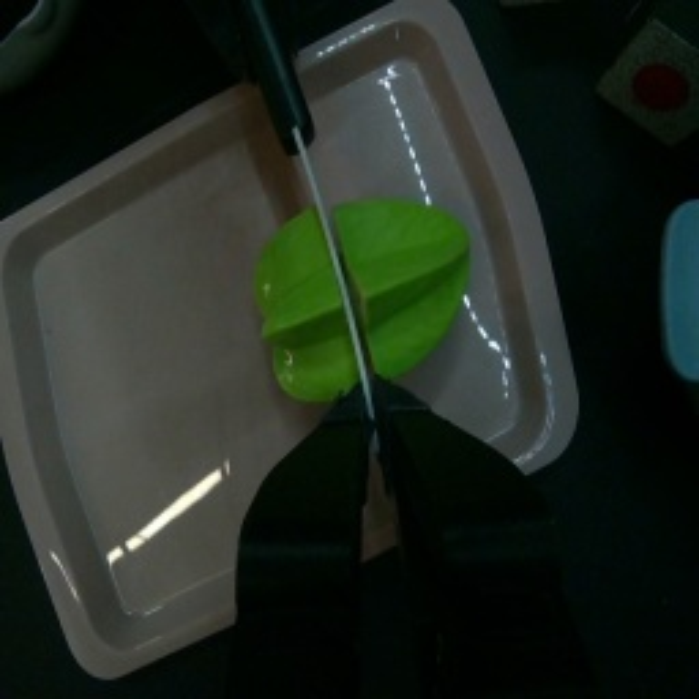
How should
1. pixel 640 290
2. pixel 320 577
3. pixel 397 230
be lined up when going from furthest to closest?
pixel 640 290
pixel 397 230
pixel 320 577

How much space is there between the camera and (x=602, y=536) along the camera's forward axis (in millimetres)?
170

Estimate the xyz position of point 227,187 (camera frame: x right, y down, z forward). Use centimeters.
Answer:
(-5.5, -5.3, 19.0)

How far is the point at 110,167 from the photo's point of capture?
0.601 feet

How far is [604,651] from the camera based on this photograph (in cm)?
16.6

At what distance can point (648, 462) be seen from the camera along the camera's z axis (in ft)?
0.563

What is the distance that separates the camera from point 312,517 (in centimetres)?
7.4

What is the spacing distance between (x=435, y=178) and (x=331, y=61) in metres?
0.059

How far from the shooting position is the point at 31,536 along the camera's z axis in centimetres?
16.8

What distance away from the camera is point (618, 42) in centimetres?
18.8

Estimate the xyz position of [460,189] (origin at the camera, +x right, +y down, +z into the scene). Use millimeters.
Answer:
(47, -51, 184)

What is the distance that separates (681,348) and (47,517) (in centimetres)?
22.7

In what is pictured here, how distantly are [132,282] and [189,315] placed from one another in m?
0.029

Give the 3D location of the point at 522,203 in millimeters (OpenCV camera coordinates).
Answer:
(69, -43, 171)

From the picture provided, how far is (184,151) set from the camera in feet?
0.612

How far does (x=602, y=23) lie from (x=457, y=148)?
0.080 meters

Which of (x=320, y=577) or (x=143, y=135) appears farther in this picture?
(x=143, y=135)

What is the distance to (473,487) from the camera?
80 mm

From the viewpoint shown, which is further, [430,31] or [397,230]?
[430,31]

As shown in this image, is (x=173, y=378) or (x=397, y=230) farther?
(x=173, y=378)

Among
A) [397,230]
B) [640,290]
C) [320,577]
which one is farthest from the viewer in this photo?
[640,290]

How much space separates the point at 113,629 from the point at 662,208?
261 mm
